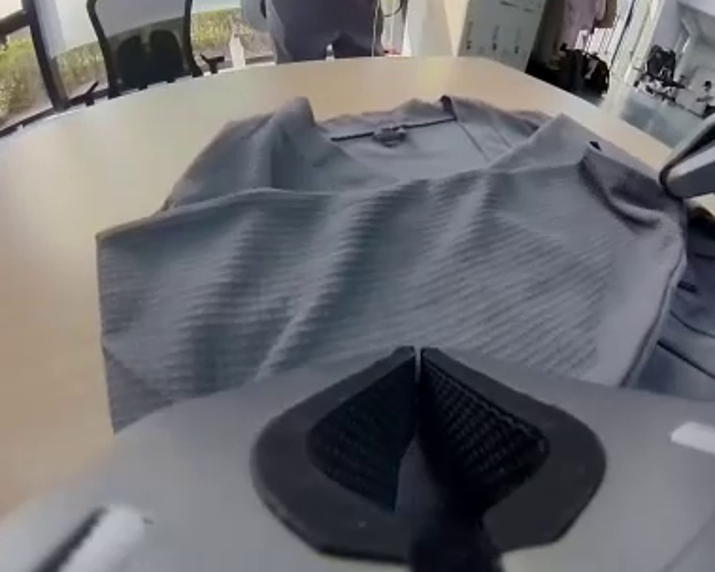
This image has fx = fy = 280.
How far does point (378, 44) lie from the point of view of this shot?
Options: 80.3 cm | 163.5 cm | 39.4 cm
80.3 cm
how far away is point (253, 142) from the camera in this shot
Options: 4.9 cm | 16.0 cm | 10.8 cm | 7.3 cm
16.0 cm
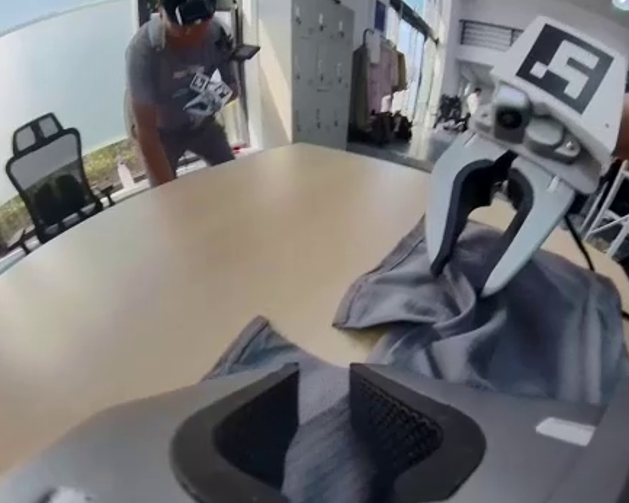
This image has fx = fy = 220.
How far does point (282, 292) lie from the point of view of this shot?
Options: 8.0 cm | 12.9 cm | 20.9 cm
20.9 cm
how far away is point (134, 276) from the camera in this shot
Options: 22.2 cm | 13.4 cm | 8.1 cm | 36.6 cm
22.2 cm
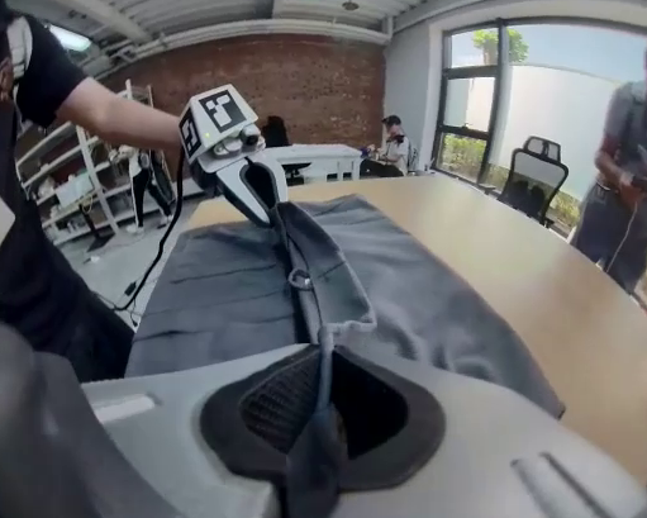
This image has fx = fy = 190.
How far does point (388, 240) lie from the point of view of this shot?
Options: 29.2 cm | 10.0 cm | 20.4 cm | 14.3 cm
29.2 cm
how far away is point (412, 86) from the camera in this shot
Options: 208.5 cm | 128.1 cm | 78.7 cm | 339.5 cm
208.5 cm
